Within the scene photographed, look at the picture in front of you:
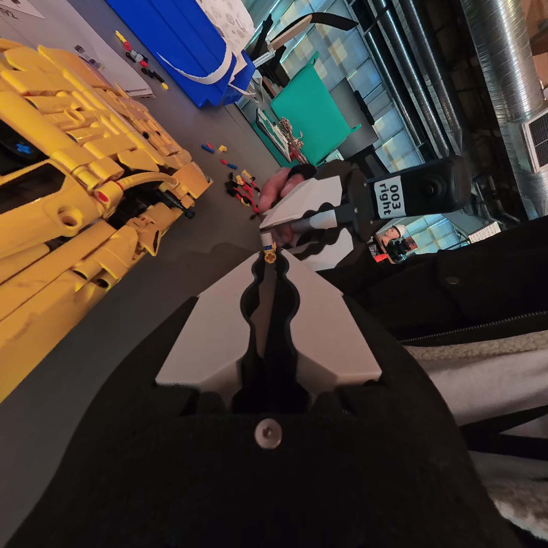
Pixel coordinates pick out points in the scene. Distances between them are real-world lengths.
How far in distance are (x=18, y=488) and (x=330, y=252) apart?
0.660 ft

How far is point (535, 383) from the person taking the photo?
0.205 m

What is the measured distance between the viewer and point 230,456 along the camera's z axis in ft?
0.152

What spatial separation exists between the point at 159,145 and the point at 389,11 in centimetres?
654.0

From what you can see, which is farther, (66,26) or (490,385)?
(66,26)

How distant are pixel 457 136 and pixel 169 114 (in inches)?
238.30

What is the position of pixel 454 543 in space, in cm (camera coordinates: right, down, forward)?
(2.9, 4.3, 3.7)

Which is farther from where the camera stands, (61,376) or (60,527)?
(61,376)

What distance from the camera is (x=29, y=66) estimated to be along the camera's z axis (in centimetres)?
9.9

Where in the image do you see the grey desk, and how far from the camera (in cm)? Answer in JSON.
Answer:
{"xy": [148, 311], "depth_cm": 15.8}

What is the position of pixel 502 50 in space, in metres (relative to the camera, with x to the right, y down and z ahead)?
(2.372, -2.322, 2.387)

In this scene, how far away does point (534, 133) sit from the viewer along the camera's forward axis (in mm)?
2637

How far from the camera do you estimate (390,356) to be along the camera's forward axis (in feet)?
0.232

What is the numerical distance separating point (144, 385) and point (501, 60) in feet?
13.508

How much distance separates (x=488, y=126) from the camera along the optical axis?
12.852 ft

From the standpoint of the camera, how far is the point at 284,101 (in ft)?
3.861

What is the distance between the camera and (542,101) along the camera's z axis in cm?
256.9

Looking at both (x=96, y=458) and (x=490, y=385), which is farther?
(x=490, y=385)
